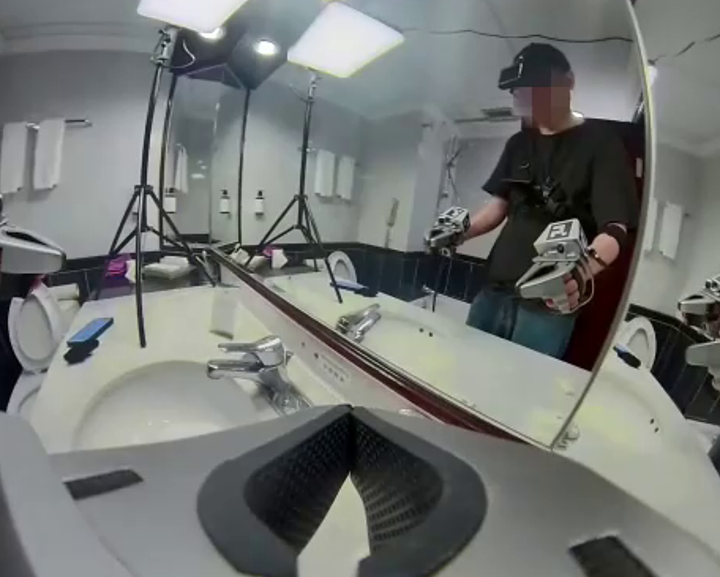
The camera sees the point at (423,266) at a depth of 225.1 centimeters.
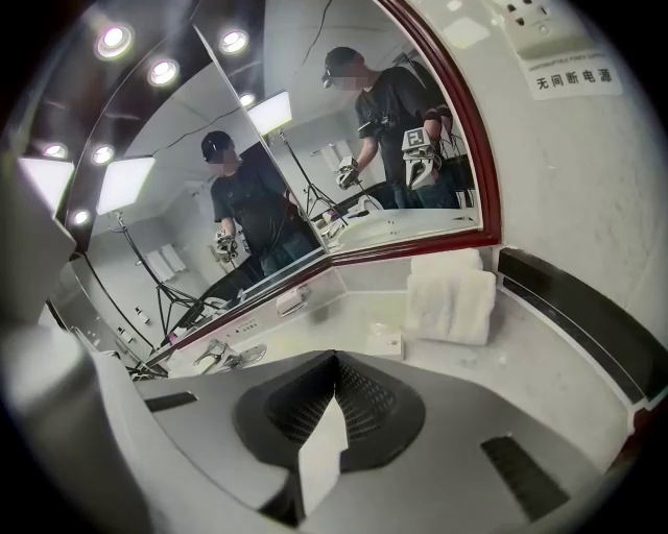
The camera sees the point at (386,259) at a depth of 33.2 centimeters.
